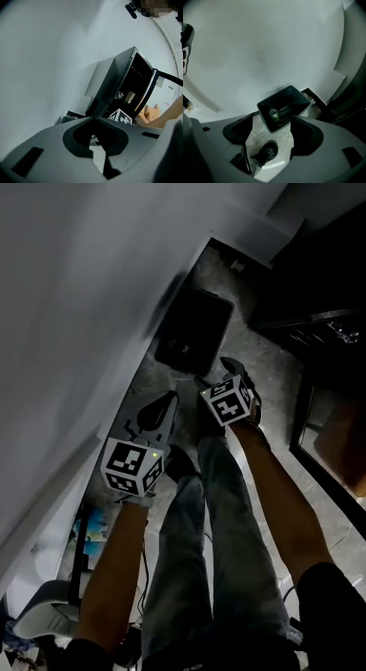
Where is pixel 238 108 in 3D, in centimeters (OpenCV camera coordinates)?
(-27.8, 13.5, 36.3)

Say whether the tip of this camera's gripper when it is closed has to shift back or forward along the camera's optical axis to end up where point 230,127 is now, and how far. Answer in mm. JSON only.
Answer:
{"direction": "back", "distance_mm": 70}

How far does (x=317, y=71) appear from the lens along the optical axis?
1.302ft

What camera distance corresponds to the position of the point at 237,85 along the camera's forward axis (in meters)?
0.258

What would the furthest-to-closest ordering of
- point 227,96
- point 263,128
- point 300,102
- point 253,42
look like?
1. point 263,128
2. point 300,102
3. point 227,96
4. point 253,42

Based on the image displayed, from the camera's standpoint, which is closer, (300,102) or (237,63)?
(237,63)

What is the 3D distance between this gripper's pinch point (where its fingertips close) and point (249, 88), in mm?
243

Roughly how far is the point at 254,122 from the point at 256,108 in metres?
0.175

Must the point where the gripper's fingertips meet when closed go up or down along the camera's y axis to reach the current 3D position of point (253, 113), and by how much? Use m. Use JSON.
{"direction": "down", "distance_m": 0.180}

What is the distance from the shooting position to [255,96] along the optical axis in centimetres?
35.4

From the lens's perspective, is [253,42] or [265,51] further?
[265,51]

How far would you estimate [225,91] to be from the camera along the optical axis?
24.6 centimetres

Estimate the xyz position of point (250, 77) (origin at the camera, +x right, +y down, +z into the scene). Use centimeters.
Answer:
(-12.4, -7.3, 25.8)

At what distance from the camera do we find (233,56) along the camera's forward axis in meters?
0.163

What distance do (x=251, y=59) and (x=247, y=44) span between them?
0.066 m

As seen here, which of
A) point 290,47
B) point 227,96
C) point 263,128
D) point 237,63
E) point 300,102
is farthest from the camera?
point 263,128

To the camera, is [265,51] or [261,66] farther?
[261,66]

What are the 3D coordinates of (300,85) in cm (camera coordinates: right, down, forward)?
(24.3, -6.1, 47.9)

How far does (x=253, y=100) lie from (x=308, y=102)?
1.182 ft

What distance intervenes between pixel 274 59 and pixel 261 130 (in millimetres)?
563

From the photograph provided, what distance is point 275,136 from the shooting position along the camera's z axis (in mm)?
384

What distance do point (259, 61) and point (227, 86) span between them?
0.220m

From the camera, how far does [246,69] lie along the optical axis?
0.226m

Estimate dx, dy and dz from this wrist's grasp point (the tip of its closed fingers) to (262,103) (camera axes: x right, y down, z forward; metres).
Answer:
(-0.062, 0.025, 0.217)

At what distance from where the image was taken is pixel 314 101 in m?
0.515

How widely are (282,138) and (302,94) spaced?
15.36 inches

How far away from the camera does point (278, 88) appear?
1.283 ft
